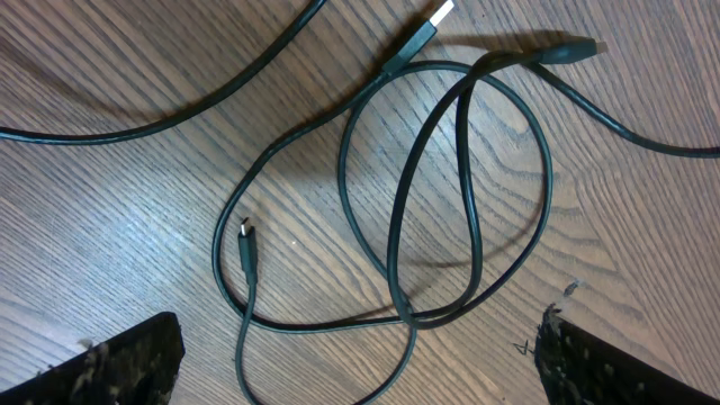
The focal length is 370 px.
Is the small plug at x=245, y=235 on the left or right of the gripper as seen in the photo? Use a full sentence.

To bring the tool in line with the small plug at x=245, y=235, nudge it left.

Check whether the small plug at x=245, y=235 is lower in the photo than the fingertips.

No.

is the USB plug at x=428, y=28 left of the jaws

no

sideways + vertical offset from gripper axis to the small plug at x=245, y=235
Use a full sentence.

The in-plane displacement from the gripper axis to the small plug at x=245, y=235 amounts to 2.4in to the left and 1.2in down.

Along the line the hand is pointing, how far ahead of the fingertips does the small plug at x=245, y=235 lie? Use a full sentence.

In the pointing direction, the distance still to close between the jaws and the small plug at x=245, y=235 is 3.9in.

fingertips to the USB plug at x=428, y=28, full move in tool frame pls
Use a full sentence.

The hand-frame displacement from the fingertips to the USB plug at x=428, y=28 is 1.2in to the right, 2.8in up and 4.2in forward.

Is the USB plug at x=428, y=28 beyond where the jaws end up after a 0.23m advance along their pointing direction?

no

